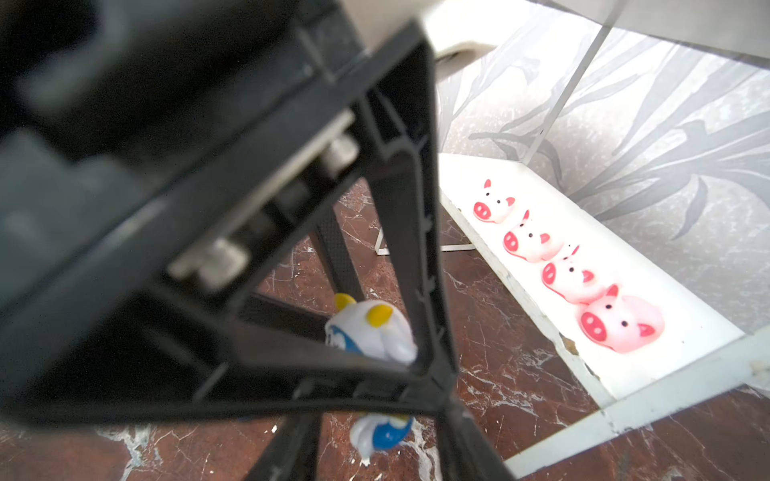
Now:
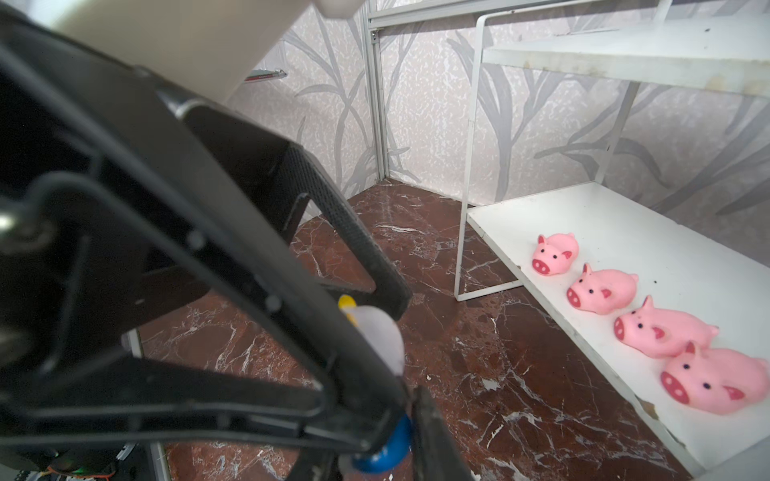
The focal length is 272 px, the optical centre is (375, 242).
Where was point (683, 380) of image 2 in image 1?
[604, 319]
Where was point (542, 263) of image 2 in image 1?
[484, 207]
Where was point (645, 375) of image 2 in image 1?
[568, 317]
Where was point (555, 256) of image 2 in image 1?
[498, 201]
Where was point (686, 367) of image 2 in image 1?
[608, 307]
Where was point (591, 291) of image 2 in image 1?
[530, 235]
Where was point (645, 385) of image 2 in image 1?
[567, 325]
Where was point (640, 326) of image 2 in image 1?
[571, 270]
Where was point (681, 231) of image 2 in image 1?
[583, 214]
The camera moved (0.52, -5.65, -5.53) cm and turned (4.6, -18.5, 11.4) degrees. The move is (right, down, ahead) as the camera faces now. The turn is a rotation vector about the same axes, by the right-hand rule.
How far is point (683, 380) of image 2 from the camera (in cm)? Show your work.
Same point in image 1: (604, 319)
Lens distortion: small, but non-square pixels can throw off triangulation
Estimated depth ~ 16.4 cm
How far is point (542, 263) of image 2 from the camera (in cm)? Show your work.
Same point in image 1: (484, 207)
Lens distortion: small
Corrected for the turn = (484, 207) rotated by (-4.6, 18.5, -11.4) degrees = (593, 189)
Parallax in y = 189 - 263 = -74 px
Pixels from centre = 189 - 242 = -53 px
Depth = (focal length * move down - pixels from centre * move ahead) / parallax = (272 * (-5.65) - (-53) * (-5.53)) / (-74) = (-1536.8 - 293.09) / (-74) = -1829.89 / (-74) = 24.7 cm
